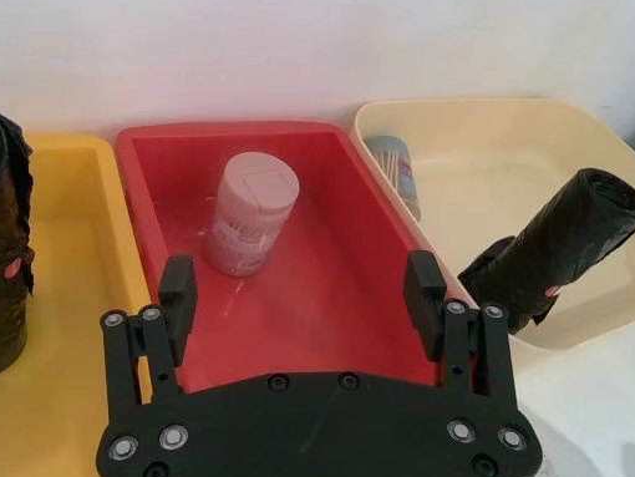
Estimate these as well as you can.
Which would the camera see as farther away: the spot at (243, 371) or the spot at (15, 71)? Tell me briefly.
I'd go with the spot at (243, 371).
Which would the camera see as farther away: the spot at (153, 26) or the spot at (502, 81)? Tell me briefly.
I'd go with the spot at (502, 81).
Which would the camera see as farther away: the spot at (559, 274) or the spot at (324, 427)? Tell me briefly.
I'd go with the spot at (559, 274).
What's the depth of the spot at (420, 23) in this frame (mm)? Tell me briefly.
I'd say 394 mm.
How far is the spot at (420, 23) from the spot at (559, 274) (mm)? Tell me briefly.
Looks like 220 mm.
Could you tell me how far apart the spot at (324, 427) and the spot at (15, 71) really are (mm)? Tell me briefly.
Roughly 263 mm.
